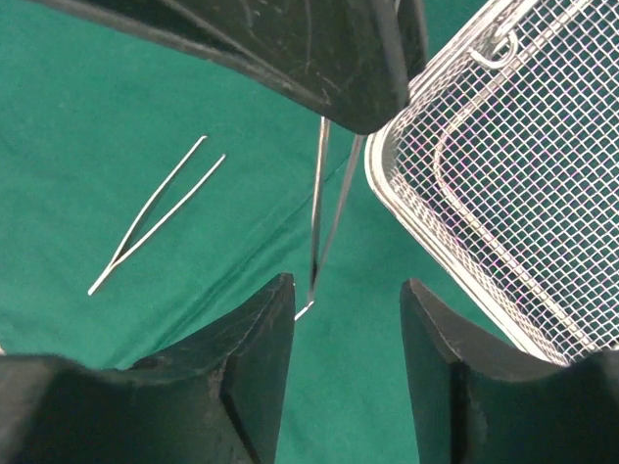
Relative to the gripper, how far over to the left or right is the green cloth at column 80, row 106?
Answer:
Something like 16.7 cm left.
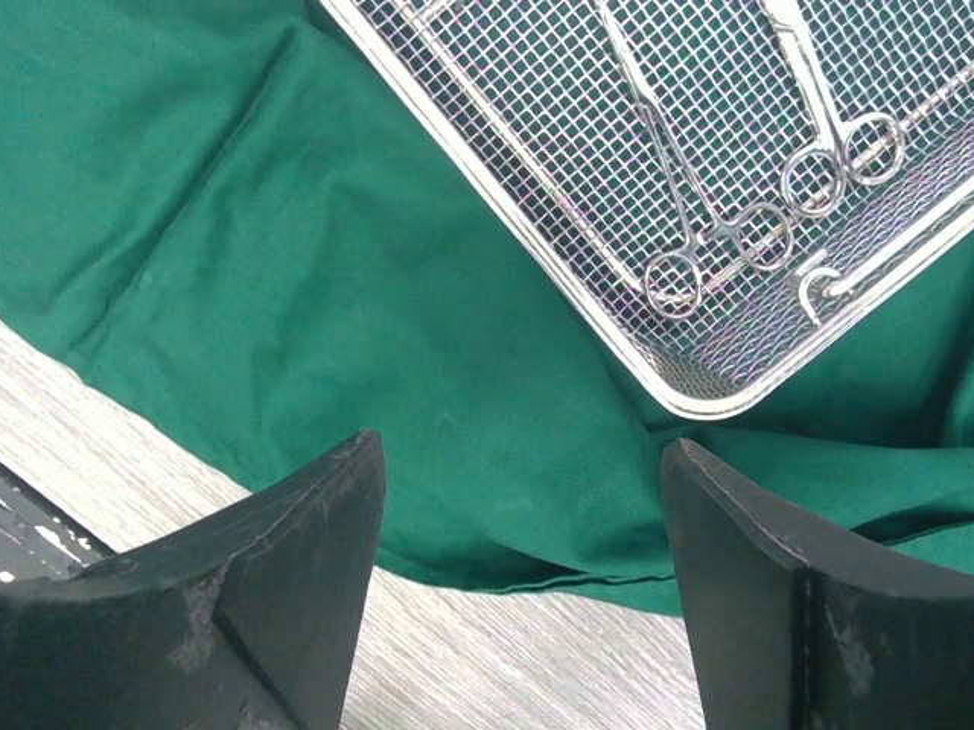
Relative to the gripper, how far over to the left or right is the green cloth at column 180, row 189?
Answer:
Something like 12.9 cm left.
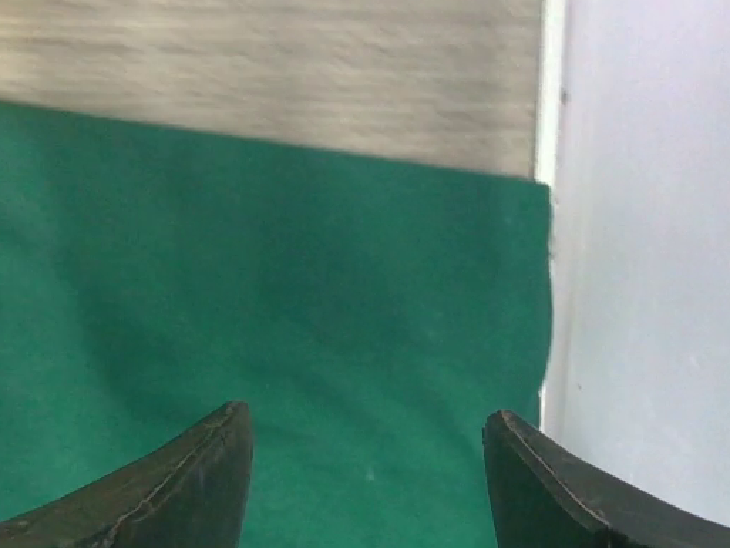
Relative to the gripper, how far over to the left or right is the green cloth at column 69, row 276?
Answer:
Something like 7.3 cm left.
